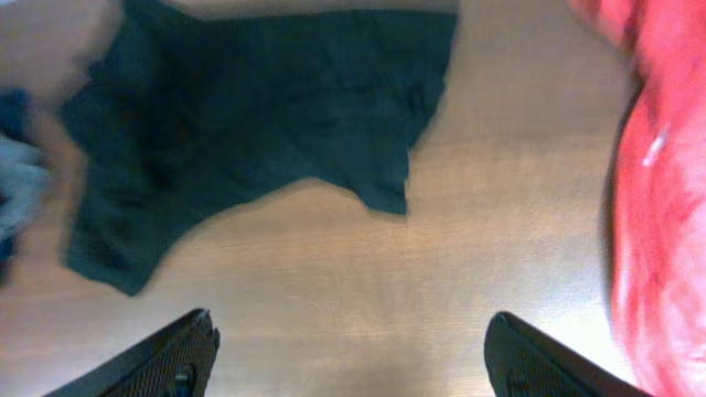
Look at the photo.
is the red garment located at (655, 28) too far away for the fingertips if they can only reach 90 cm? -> No.
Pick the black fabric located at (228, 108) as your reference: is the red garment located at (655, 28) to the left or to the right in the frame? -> Right.
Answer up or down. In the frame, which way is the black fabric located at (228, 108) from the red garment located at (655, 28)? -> Down.
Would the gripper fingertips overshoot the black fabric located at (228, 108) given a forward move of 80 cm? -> Yes.
